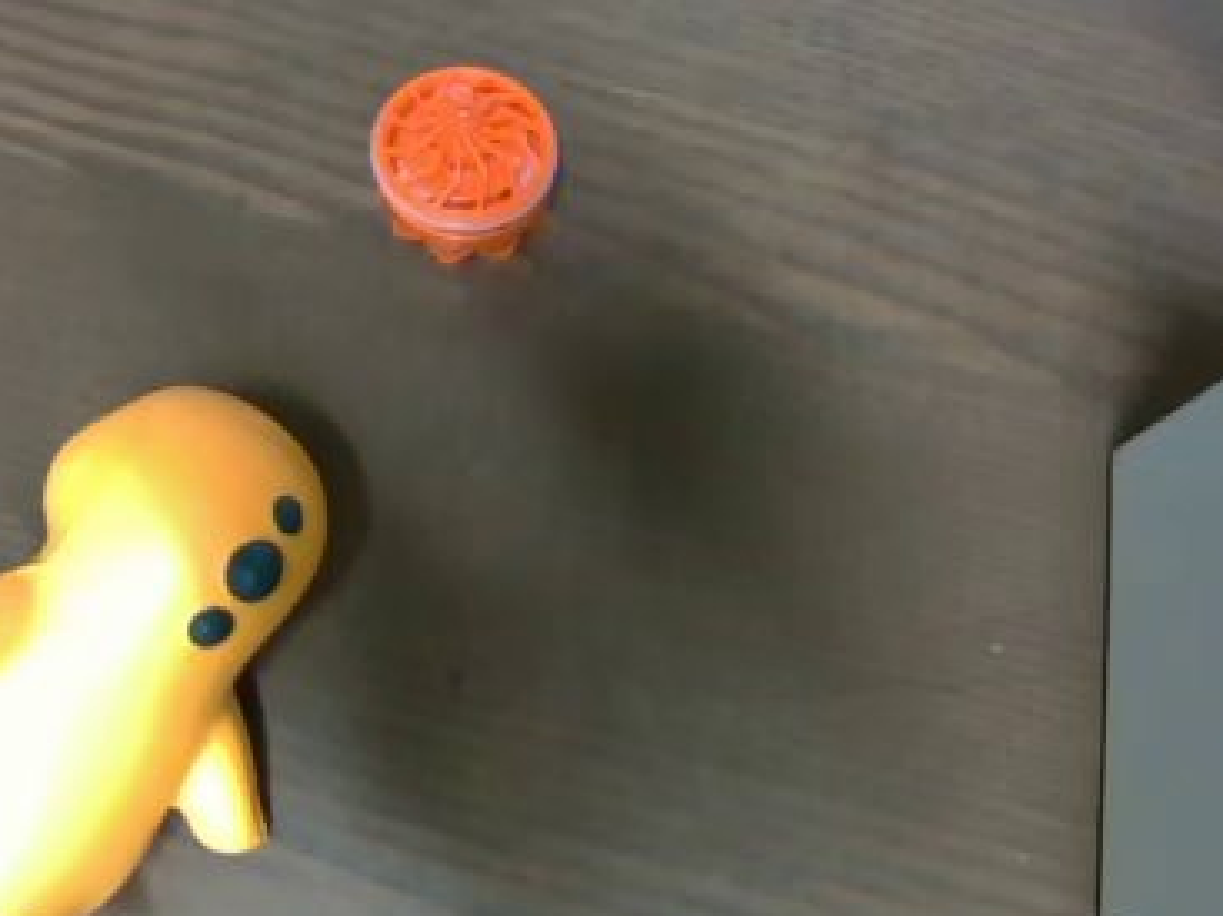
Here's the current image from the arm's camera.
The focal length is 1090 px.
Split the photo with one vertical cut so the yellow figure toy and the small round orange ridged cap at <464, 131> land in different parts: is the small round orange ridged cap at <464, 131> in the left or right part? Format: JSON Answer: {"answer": "right"}
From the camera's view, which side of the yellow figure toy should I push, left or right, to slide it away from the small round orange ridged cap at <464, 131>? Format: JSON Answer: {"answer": "right"}
